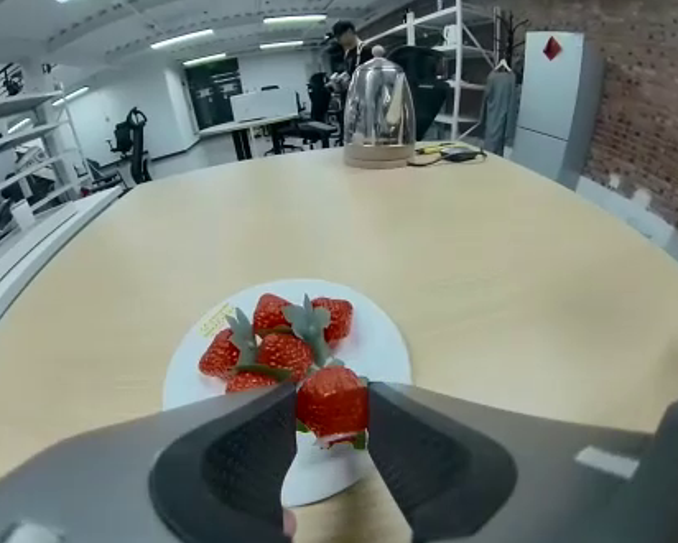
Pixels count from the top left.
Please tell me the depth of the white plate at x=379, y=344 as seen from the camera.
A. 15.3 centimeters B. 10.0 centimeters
A. 15.3 centimeters

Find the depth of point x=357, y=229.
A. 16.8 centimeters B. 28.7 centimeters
B. 28.7 centimeters

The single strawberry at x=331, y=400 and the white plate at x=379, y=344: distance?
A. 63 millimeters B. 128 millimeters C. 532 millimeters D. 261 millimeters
A. 63 millimeters

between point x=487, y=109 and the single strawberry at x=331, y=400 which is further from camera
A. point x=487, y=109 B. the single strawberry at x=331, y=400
A. point x=487, y=109

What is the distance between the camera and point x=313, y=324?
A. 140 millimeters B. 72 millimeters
A. 140 millimeters

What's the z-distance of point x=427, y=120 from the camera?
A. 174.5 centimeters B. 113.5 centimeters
B. 113.5 centimeters

